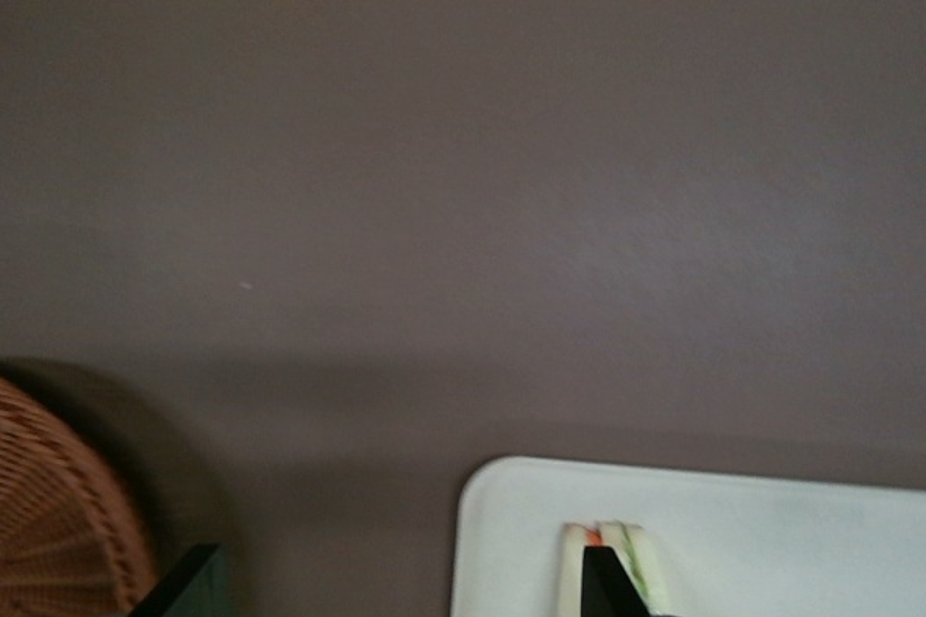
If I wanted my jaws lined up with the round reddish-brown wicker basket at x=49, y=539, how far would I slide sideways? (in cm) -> Should be 22.9 cm to the left.
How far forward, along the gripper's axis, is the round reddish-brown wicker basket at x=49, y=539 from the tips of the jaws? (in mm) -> Around 186 mm to go.
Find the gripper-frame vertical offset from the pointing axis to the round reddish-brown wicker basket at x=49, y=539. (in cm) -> It's 8.7 cm down.
